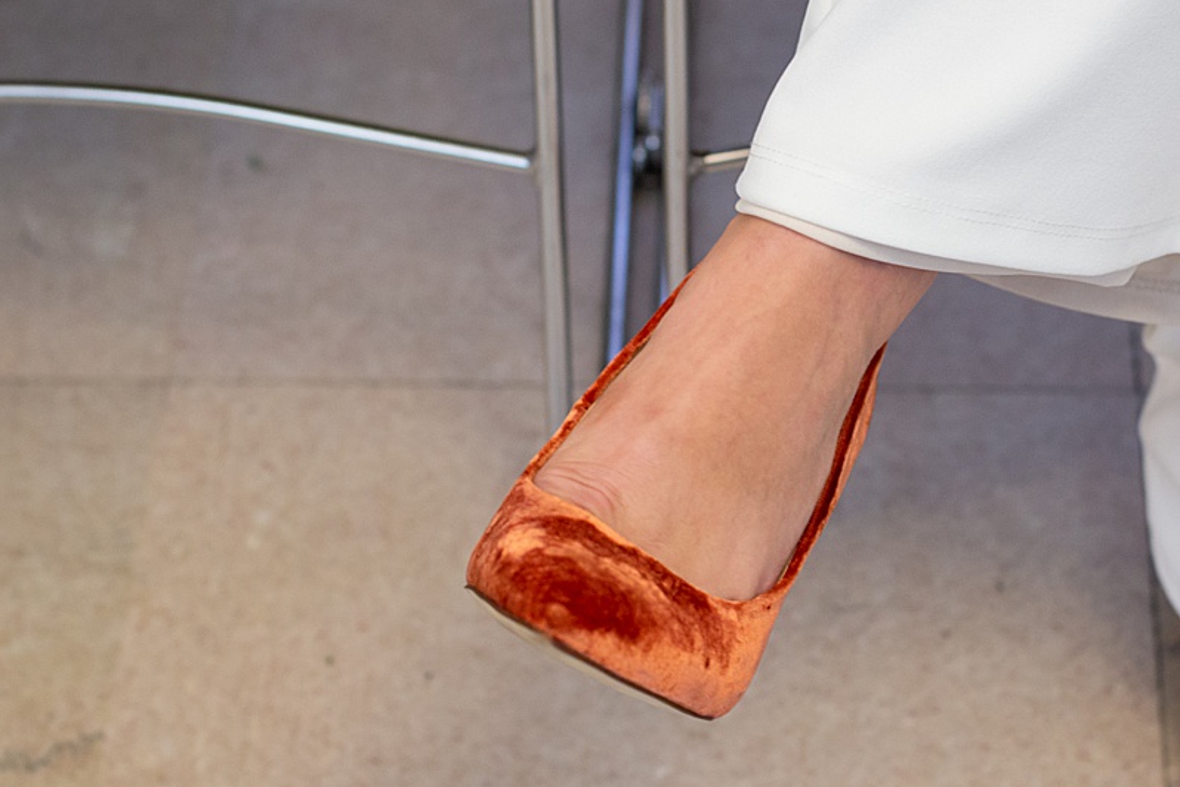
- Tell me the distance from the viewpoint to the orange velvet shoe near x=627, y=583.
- 96.9 centimetres
